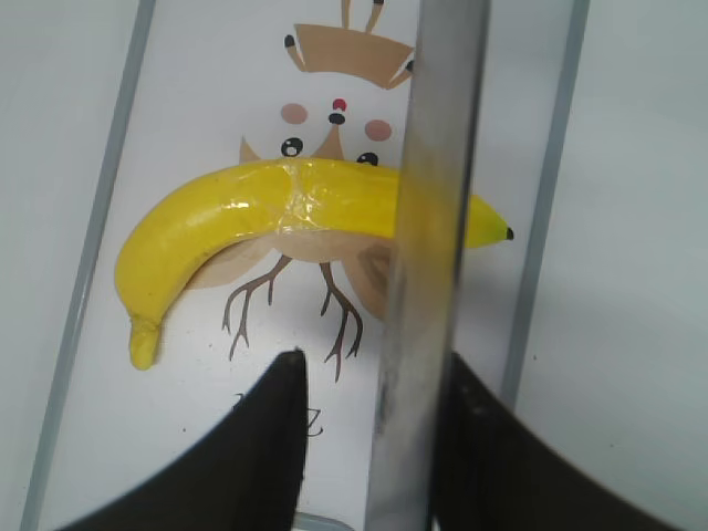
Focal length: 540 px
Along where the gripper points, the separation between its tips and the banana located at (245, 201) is 12.9 centimetres.
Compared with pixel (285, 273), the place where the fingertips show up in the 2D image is lower.
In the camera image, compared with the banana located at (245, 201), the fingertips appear lower.
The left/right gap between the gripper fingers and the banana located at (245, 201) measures 5.2 centimetres to the left.
